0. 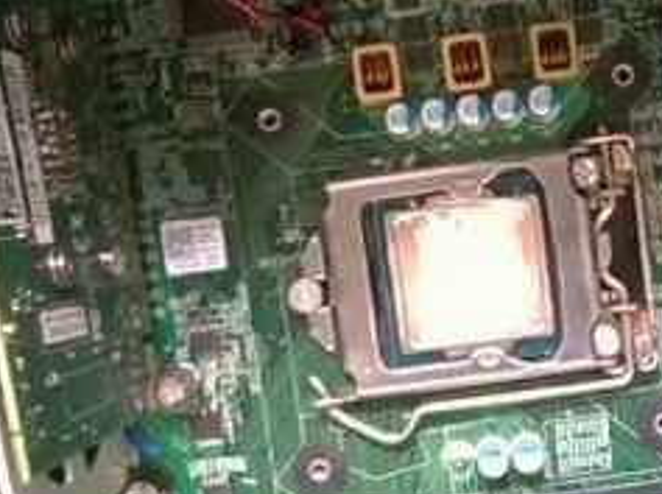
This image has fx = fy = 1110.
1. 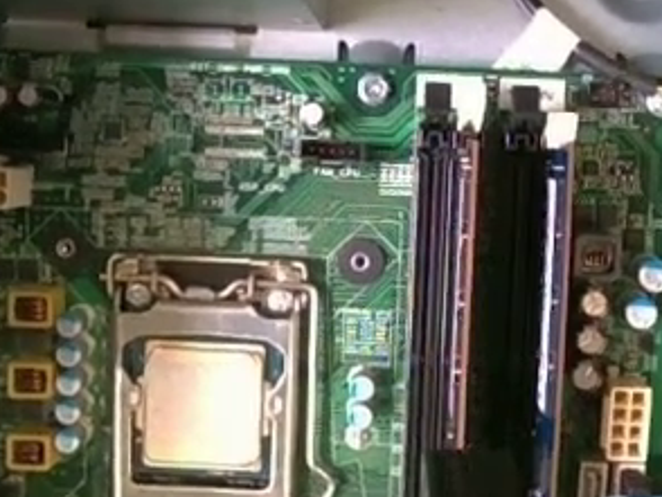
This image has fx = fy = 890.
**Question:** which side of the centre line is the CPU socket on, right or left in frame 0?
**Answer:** right

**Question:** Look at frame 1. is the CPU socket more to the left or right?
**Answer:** left

